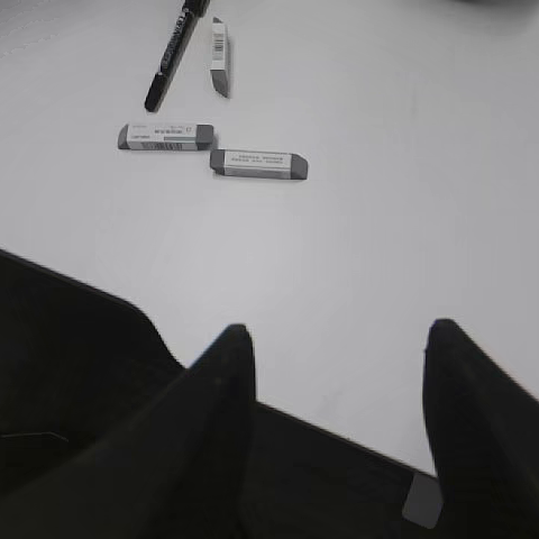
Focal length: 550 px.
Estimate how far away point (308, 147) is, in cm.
38.5
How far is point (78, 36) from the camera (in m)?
0.414
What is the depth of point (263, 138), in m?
0.385
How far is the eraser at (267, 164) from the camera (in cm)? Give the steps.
True size ≈ 6.3 cm
Opposite edges: (210, 161), (306, 167)
Size in the image = sqrt((306 - 210)^2 + (167 - 161)^2) = 96 px
Depth = focal length * true size / size in the image = 550 * 6.3 / 96 = 36.1 cm
